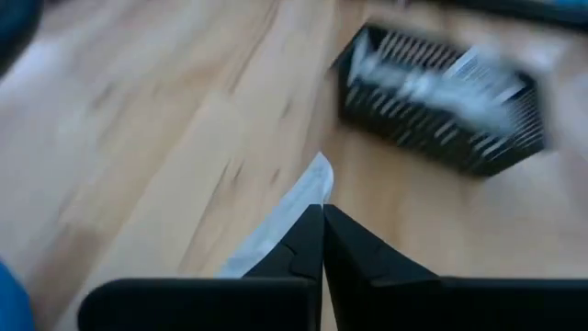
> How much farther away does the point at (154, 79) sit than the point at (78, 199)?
That's about 3.5 in.
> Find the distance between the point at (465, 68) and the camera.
Maybe 10.3 in.
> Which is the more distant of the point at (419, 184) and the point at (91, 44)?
The point at (91, 44) sits farther back.
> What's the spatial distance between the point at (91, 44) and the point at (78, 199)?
8.0 in or so.
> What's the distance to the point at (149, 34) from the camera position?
It's roughly 13.1 in from the lens.
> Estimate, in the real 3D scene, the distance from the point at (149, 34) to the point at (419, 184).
Somewhere around 12.8 in.
